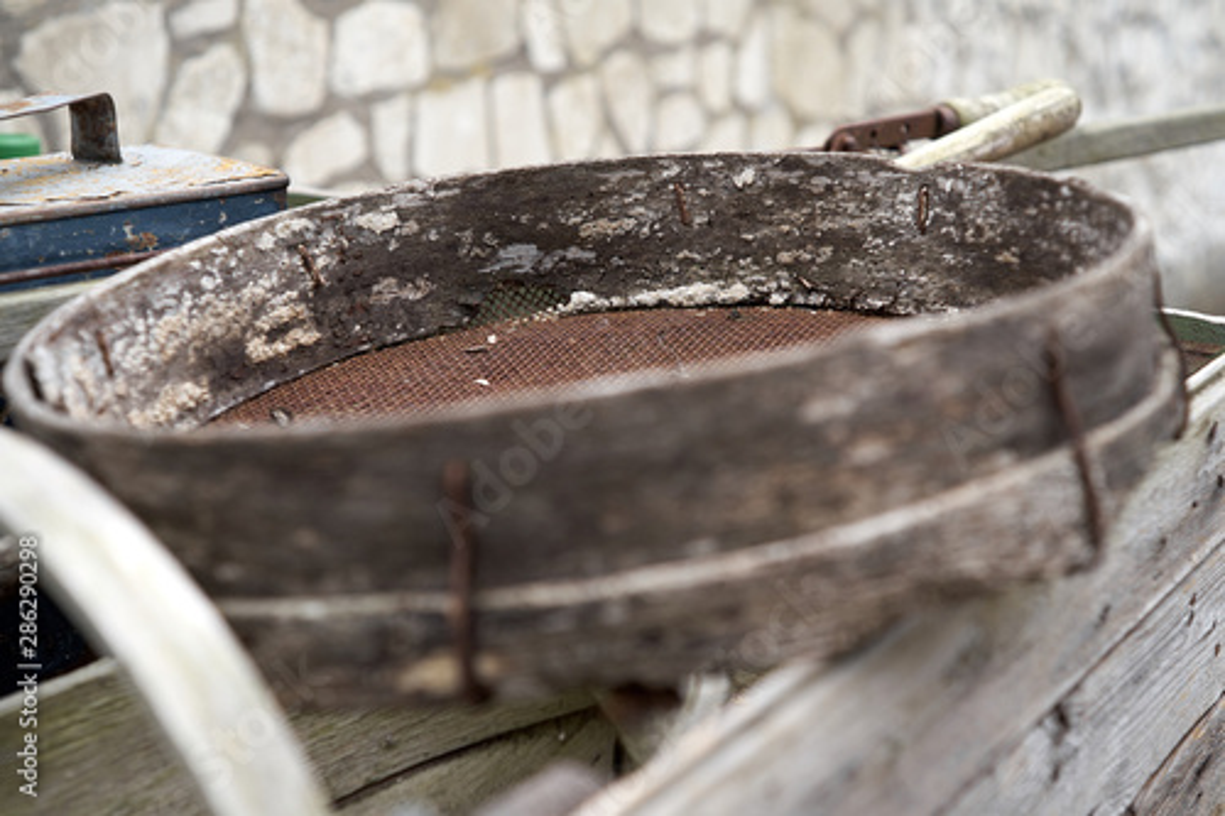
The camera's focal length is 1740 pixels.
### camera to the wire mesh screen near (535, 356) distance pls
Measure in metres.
0.773 metres or so.

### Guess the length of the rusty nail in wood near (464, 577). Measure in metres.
I'd say 0.070 metres.

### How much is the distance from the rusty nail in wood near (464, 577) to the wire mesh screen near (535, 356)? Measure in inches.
My estimate is 11.0 inches.

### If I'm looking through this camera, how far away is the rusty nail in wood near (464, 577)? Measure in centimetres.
Close to 50.1 centimetres.

